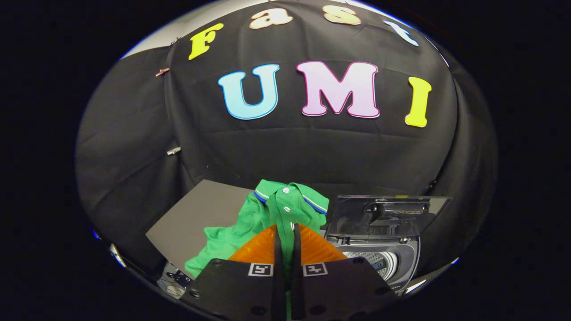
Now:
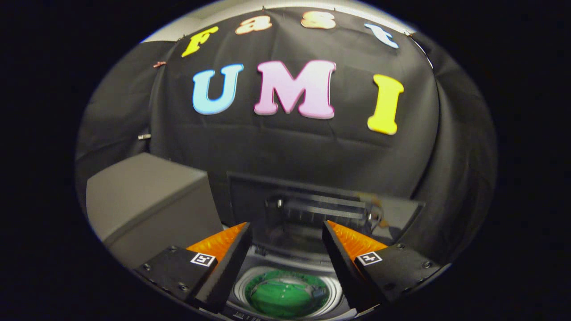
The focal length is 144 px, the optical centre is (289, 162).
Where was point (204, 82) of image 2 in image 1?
[234, 85]
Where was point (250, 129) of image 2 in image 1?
[302, 131]
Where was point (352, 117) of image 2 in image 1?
[393, 115]
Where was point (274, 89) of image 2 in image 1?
[320, 91]
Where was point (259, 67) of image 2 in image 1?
[299, 67]
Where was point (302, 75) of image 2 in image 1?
[347, 76]
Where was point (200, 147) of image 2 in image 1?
[245, 153]
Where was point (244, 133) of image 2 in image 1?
[296, 136]
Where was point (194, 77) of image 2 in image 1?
[220, 81]
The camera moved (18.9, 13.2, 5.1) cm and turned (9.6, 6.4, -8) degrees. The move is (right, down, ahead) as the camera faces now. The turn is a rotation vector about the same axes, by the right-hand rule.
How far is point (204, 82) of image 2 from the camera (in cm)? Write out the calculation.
Same point in image 1: (234, 85)
Lens distortion: too large to triangulate
Estimated depth ~ 57.5 cm
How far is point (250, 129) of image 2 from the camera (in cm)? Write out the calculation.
Same point in image 1: (302, 131)
Lens distortion: too large to triangulate
Estimated depth ~ 65.5 cm
